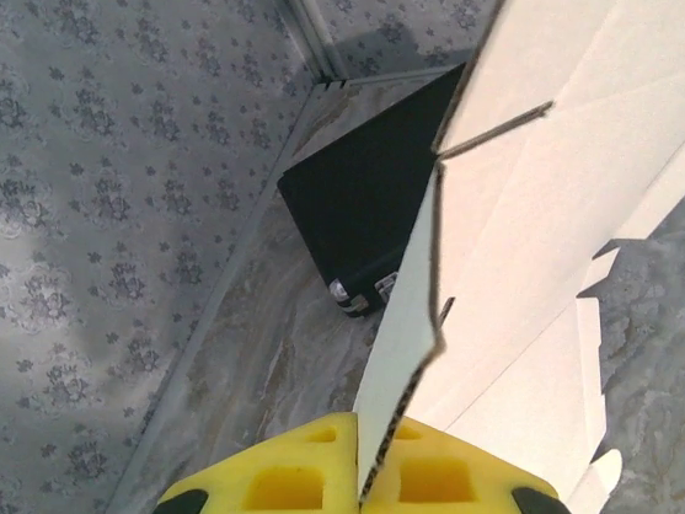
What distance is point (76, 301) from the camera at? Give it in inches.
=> About 18.5 inches
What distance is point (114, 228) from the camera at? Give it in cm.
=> About 50.3 centimetres
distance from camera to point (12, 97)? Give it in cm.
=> About 41.6 centimetres
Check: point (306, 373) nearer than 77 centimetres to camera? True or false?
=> True
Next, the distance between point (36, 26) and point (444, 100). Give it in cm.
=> About 40.4 centimetres
